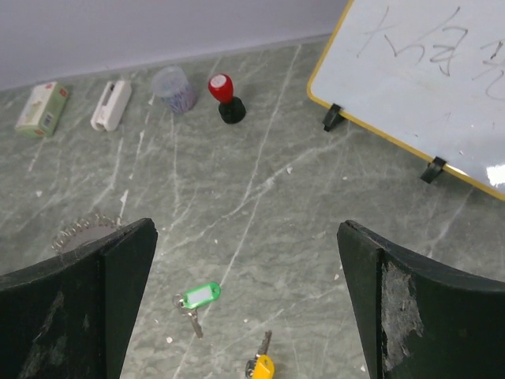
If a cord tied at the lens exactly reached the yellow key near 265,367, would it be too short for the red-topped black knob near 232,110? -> Yes.
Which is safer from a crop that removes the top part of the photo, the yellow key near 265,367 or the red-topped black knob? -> The yellow key.
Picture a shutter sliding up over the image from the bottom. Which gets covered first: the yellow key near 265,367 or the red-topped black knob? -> The yellow key.
